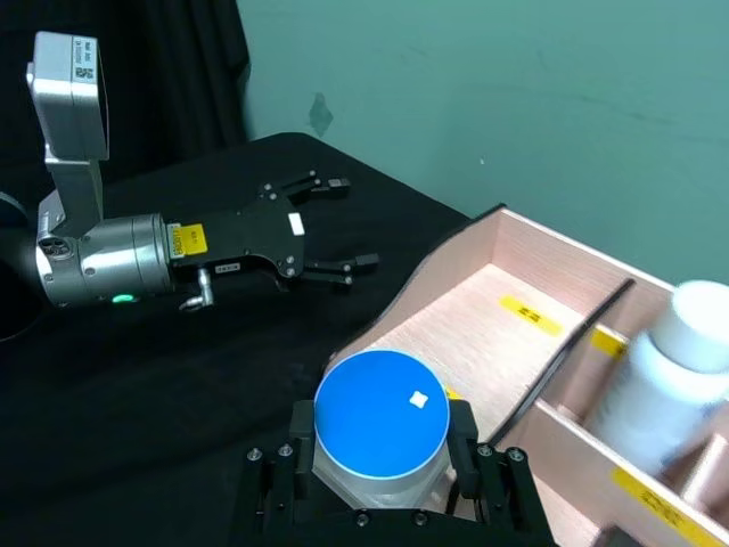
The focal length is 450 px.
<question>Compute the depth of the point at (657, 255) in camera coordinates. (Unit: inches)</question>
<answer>approx. 17.3 in</answer>
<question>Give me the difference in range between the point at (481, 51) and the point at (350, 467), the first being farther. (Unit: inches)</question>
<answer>approx. 13.6 in</answer>
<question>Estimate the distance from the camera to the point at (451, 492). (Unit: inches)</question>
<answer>approx. 9.5 in</answer>
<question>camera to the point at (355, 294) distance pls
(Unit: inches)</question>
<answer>approx. 19.1 in</answer>
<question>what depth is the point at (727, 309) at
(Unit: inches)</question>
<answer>approx. 7.4 in</answer>
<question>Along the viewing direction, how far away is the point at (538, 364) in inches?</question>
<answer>approx. 11.9 in</answer>
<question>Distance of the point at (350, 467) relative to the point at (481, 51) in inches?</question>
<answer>approx. 19.0 in</answer>
